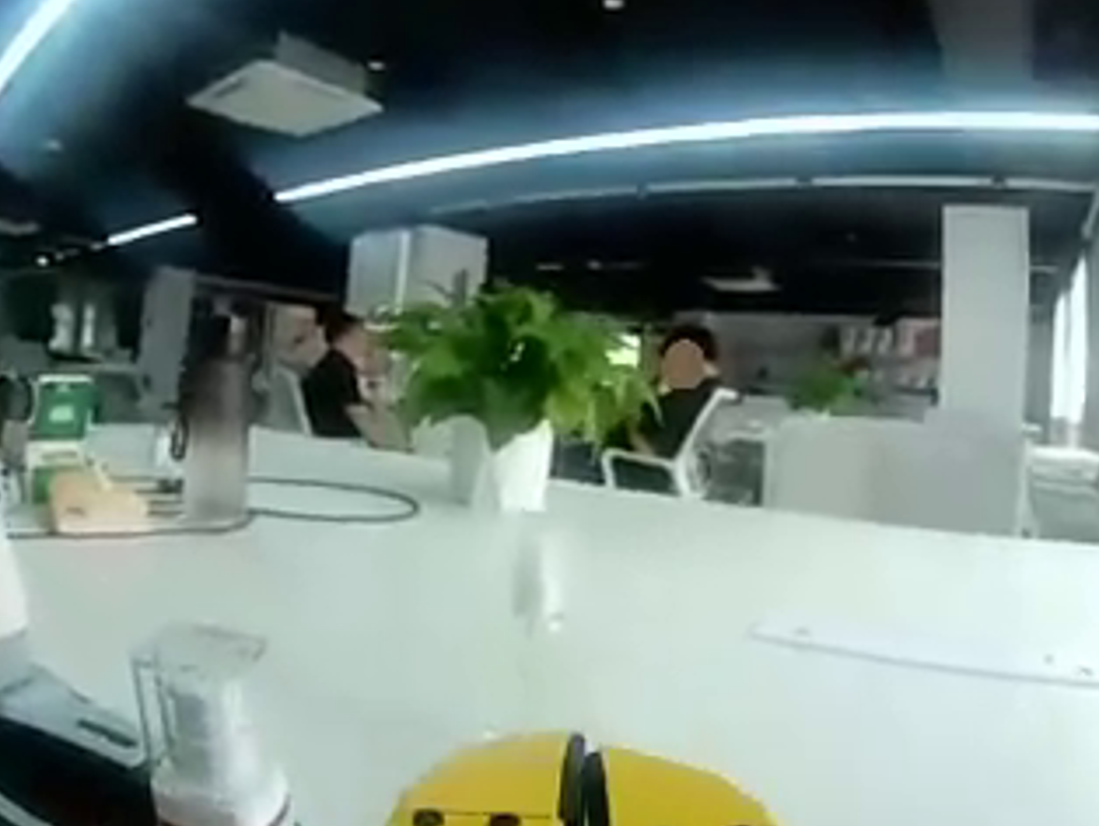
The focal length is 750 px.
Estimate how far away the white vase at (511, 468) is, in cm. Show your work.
Actual size ≈ 13.4 cm
Endpoints: (452, 465), (546, 470)
Apparent size = √((546 − 452)² + (470 − 465)²) = 94 px
Distance from the camera = focal length × actual size / apparent size = 750 × 13.4 / 94 = 106.9 cm
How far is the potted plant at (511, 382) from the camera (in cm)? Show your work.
Actual size ≈ 25.6 cm
Endpoints: (448, 423), (607, 321)
Apparent size = √((607 − 448)² + (423 − 321)²) = 189 px
Distance from the camera = focal length × actual size / apparent size = 750 × 25.6 / 189 = 101.6 cm
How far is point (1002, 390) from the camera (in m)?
4.941
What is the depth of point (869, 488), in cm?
119.5
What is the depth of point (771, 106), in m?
3.812
